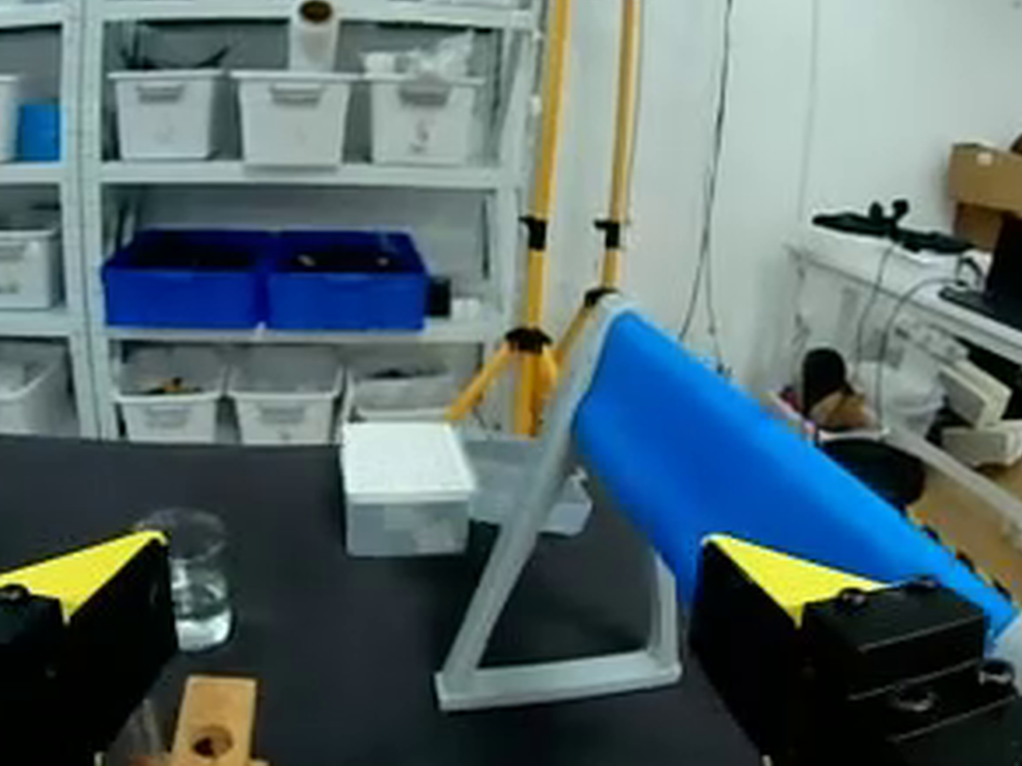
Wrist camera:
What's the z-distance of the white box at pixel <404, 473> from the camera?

600 millimeters

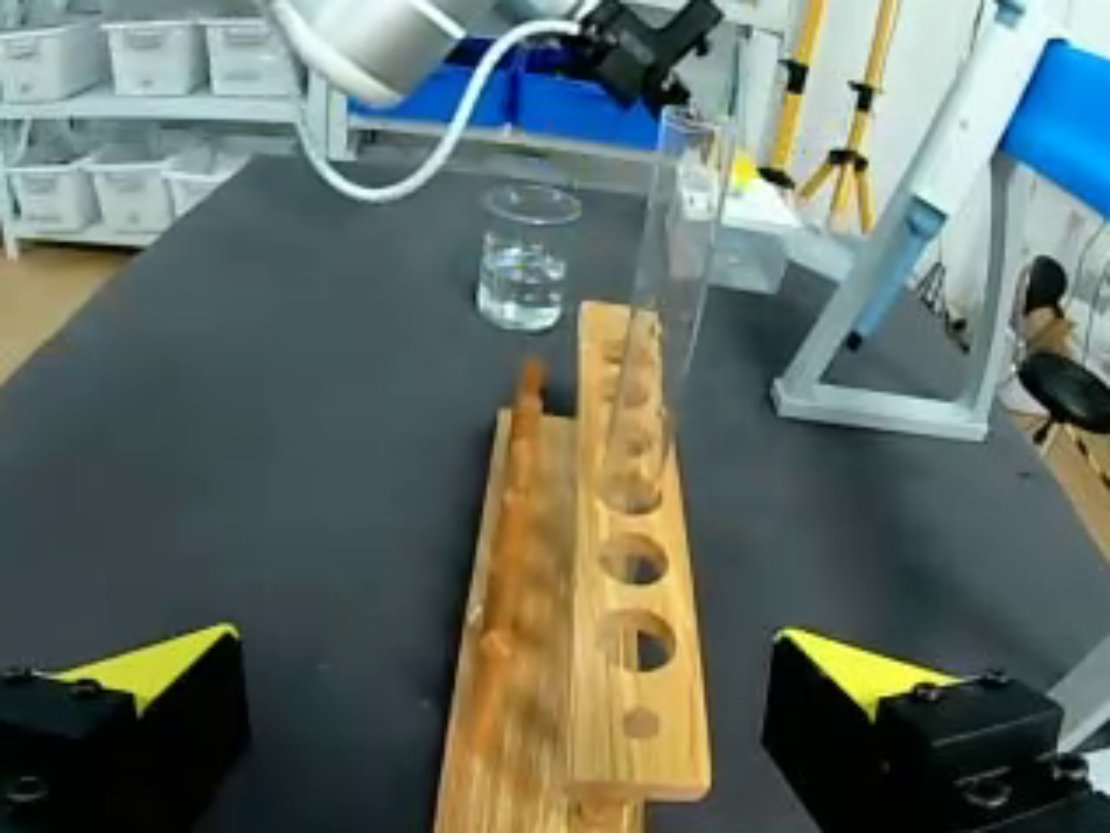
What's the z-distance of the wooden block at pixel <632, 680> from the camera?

177 millimeters

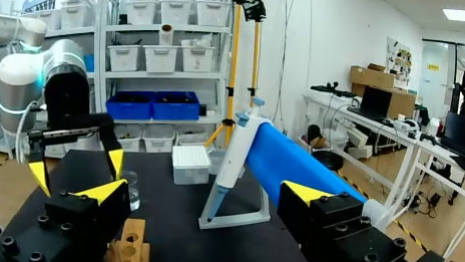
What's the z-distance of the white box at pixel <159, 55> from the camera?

1677 millimeters

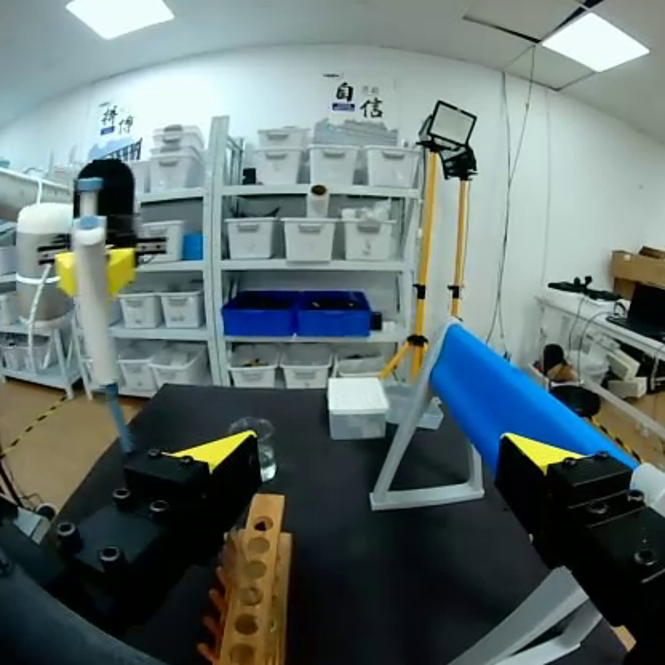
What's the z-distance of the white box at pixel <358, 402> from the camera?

596 millimeters

